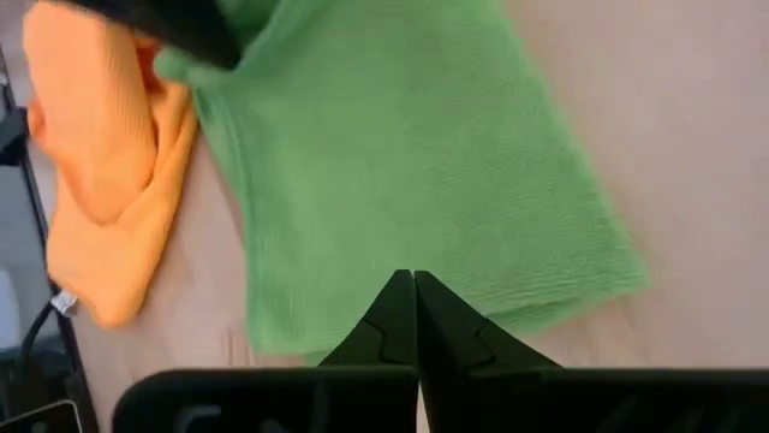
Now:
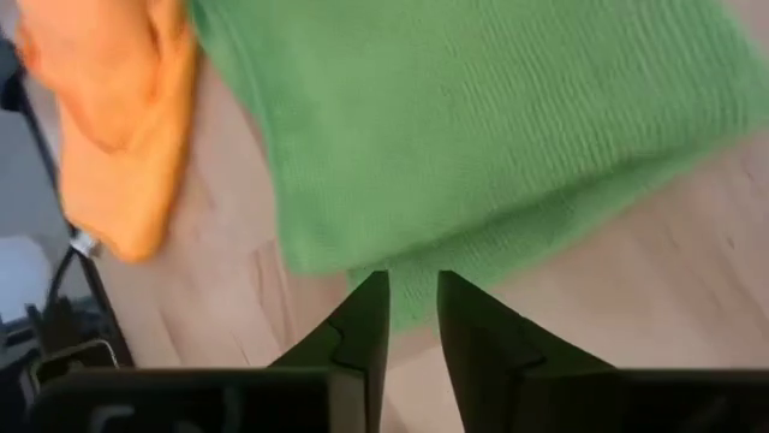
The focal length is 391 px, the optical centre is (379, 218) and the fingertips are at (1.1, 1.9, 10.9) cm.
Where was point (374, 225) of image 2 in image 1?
[336, 319]
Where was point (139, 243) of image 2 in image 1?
[119, 310]
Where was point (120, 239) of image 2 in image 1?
[100, 303]
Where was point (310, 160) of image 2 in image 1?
[284, 255]
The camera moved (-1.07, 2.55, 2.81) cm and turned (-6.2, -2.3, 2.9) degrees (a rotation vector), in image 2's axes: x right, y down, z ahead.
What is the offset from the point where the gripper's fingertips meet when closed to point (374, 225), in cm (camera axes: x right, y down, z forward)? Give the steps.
Match in image 1: (336, 319)
Lens distortion: small
Corrected for the turn = (336, 319) rotated by (6.2, 2.3, -2.9) degrees = (357, 276)
Disparity in y = 276 − 225 = 51 px
Pixels from centre = 276 − 218 = 58 px
Depth = (focal length × move down − pixels from centre × move ahead) / disparity = (391 × 2.55 − 58 × 2.81) / 51 = (997.05 − 162.98) / 51 = 834.07 / 51 = 16.4 cm
Right of the camera = (x − centre x) × depth / focal length = (374 − 379) × 16.4 / 391 = -0.2 cm
Down from the camera = (y − centre y) × depth / focal length = (225 − 218) × 16.4 / 391 = 0.3 cm
Offset = (right, down, depth) − fingertips = (-0.2, 0.3, 16.4) − (1.1, 1.9, 10.9) = (-1.3, -1.6, 5.5) cm
Between the fingers? no
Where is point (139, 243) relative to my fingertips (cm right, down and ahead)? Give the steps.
Match in image 1: (119, 310)
Lens distortion: small
Corrected for the turn = (119, 310) rotated by (6.2, 2.3, -2.9) degrees = (150, 277)
Disparity in y = 277 − 243 = 34 px
Pixels from centre = 277 − 218 = 59 px
Depth = (focal length × move down − pixels from centre × move ahead) / disparity = (391 × 2.55 − 59 × 2.81) / 34 = (997.05 − 165.79) / 34 = 831.26 / 34 = 24.4 cm
Right of the camera = (x − centre x) × depth / focal length = (139 − 379) × 24.4 / 391 = -15.0 cm
Down from the camera = (y − centre y) × depth / focal length = (243 − 218) × 24.4 / 391 = 1.6 cm
Offset = (right, down, depth) − fingertips = (-15.0, 1.6, 24.4) − (1.1, 1.9, 10.9) = (-16.1, -0.3, 13.5) cm
Between the fingers? no
